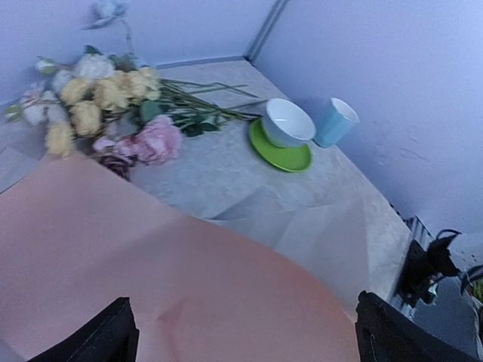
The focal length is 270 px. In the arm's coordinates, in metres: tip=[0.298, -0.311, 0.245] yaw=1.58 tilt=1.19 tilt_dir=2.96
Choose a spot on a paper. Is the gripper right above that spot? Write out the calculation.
Paper: at (86, 240)
Going straight down, the gripper lands at: (162, 345)
Error right in the picture ≈ -0.112 m
Error up in the picture ≈ 0.110 m
Picture right, in the arm's axes = (cos(yaw), sin(yaw)) = (cos(1.58), sin(1.58)) = (-0.009, 1.000)
Picture up, in the arm's axes = (-sin(yaw), cos(yaw)) = (-1.000, -0.009)
Move = error right * picture right + error up * picture up = -0.112 * (-0.009, 1.000) + 0.110 * (-1.000, -0.009) = (-0.109, -0.113) m
Goal = tip + move = (0.298, -0.311) + (-0.109, -0.113) = (0.189, -0.424) m
Distance to move = sqrt((-0.109)^2 + (-0.113)^2) = 0.157 m
Lined up (within 0.02 m)? 0.157 >= 0.02, so no
